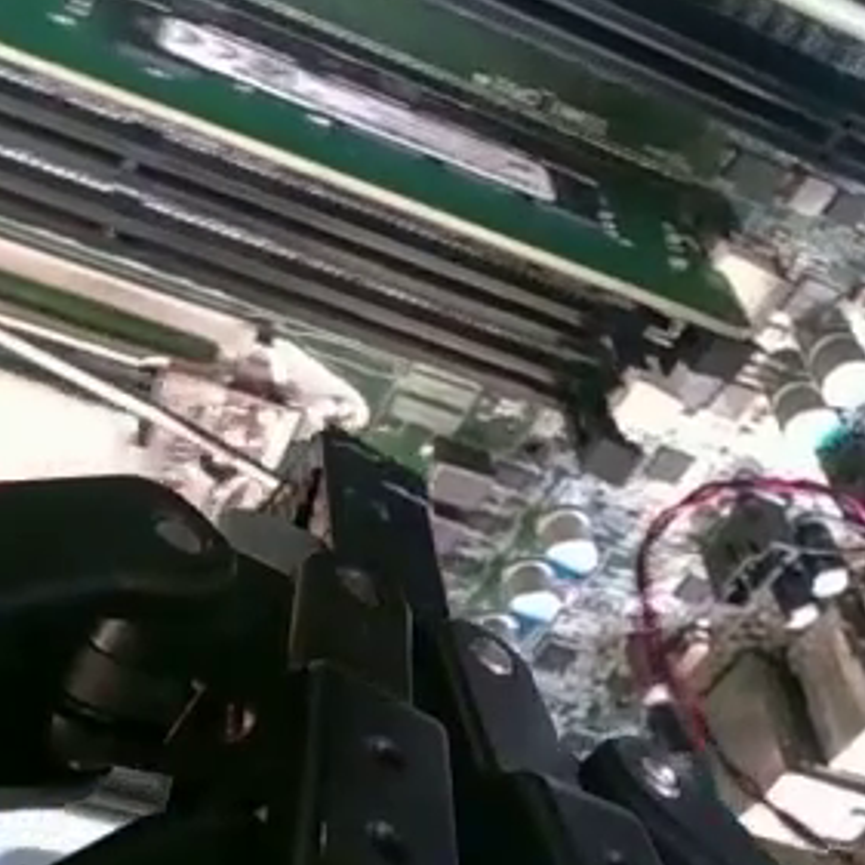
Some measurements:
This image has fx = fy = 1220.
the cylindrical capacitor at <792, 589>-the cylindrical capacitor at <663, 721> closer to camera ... the cylindrical capacitor at <792, 589>
